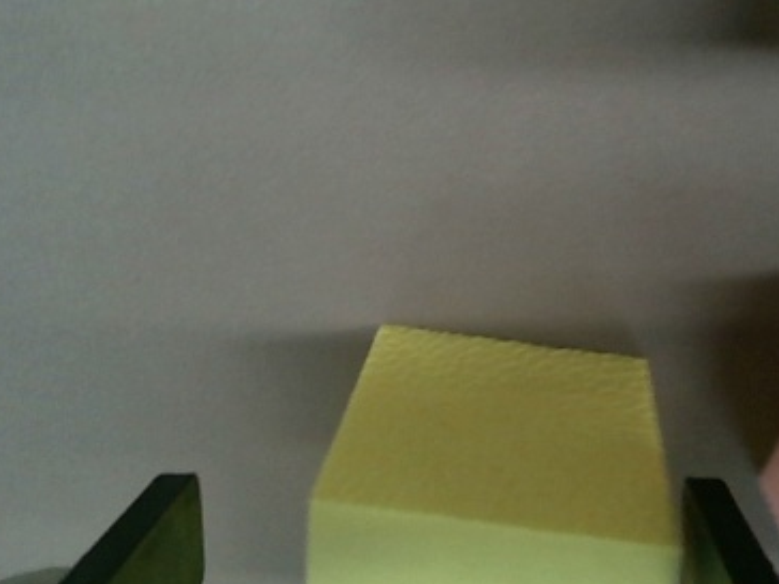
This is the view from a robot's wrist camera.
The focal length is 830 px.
Question: If I nudge the gripper to the left, will it move toward the yellow block at pixel (493, 525)?
[a] Yes
[b] No
Answer: b

Question: In the camera frame, which vertical direction should the end effector take to move away from the yellow block at pixel (493, 525): up or down?
[a] up
[b] down
Answer: b

